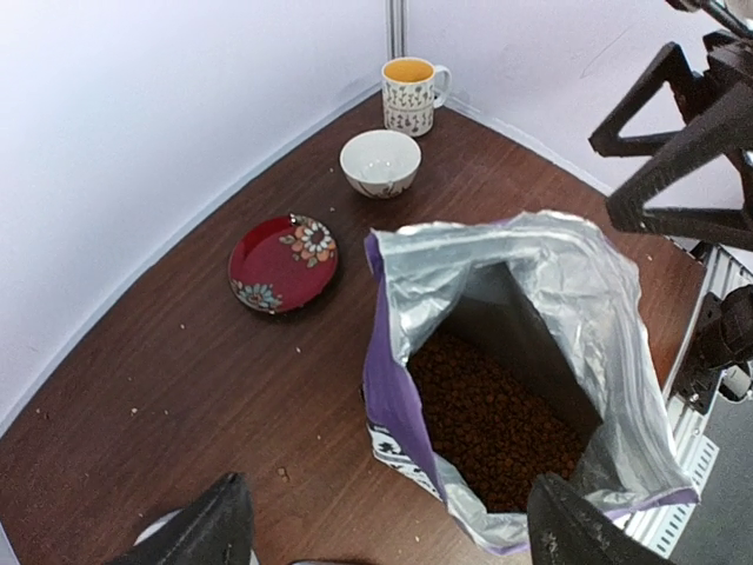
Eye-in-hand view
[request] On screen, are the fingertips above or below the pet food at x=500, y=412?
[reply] Below.
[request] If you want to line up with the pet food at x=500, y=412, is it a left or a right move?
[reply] Right.
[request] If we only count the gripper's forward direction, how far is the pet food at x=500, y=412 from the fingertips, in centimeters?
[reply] 22.3 cm.
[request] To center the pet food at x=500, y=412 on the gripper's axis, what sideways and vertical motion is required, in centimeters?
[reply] Right: 10.7 cm, down: 16.9 cm.
